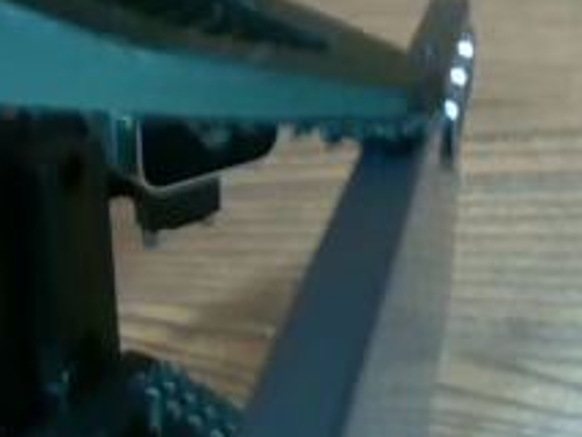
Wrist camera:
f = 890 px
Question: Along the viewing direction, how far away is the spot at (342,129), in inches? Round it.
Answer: Approx. 4 in.

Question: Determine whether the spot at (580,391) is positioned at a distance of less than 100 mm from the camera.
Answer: No.

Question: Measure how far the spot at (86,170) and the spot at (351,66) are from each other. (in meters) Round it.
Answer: Approx. 0.08 m.

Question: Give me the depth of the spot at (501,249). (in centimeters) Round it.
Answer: Approx. 33 cm.

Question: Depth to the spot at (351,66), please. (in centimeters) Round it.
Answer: Approx. 11 cm.

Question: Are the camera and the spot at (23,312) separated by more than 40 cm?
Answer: No.

